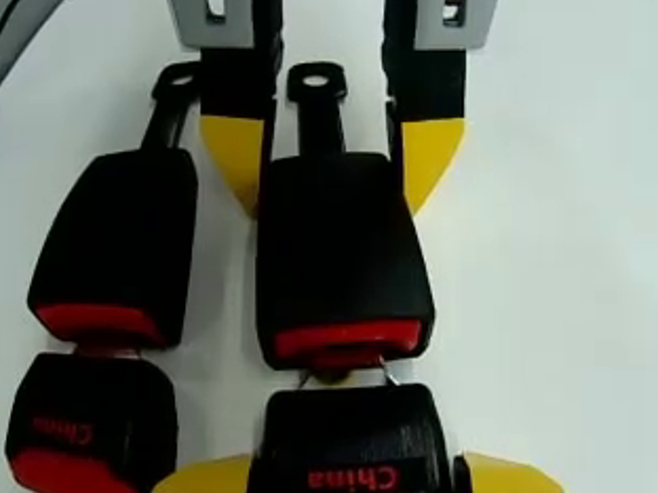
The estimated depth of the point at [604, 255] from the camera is 175 mm.
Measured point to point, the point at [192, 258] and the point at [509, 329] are 124 mm apart.
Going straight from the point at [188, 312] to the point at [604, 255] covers 177 mm.
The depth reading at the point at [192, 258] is 168 mm.
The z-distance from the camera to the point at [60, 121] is 214 mm.
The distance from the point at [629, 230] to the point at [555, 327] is 75 mm.
